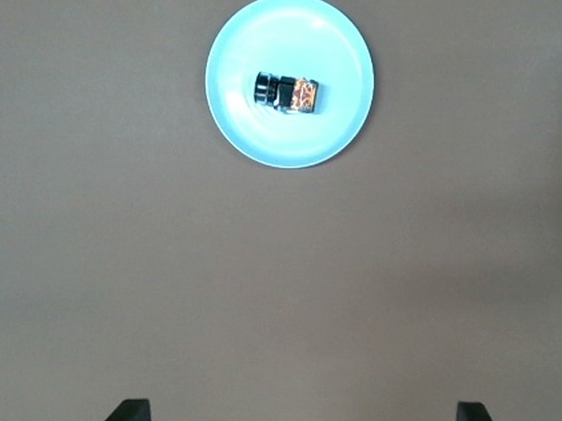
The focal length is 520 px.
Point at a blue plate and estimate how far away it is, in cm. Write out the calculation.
Position in the image: (286, 35)
Edge pixels: (206, 81), (373, 81)
Apparent span = 373 - 206 = 167 px
True span ~ 18.4 cm
Depth = focal length * true span / apparent span = 520 * 18.4 / 167 = 57.3 cm
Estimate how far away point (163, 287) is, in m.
0.633
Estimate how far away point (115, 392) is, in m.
0.662
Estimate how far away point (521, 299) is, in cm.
61.7
